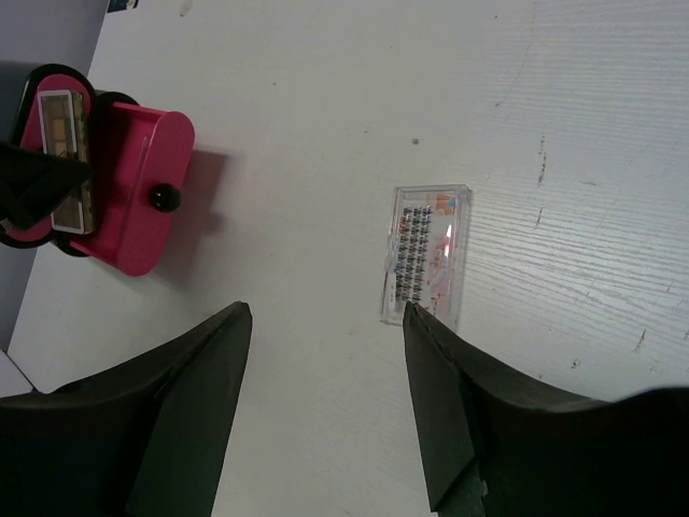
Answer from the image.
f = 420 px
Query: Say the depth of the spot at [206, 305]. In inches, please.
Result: 19 inches.
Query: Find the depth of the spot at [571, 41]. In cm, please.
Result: 32 centimetres.
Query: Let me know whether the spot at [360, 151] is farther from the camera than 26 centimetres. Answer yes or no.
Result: Yes.
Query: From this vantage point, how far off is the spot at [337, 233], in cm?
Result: 41 centimetres.
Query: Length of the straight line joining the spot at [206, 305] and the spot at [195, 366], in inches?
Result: 17 inches.
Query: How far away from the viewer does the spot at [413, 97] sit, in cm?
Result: 38 centimetres.
